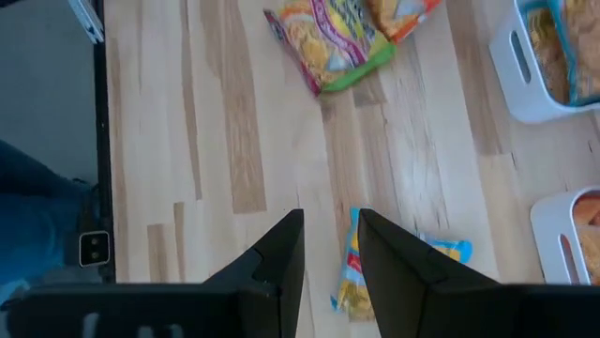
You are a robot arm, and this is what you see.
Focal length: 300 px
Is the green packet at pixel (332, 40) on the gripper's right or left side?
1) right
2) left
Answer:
1) right
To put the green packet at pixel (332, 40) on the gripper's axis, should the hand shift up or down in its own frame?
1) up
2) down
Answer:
1) up
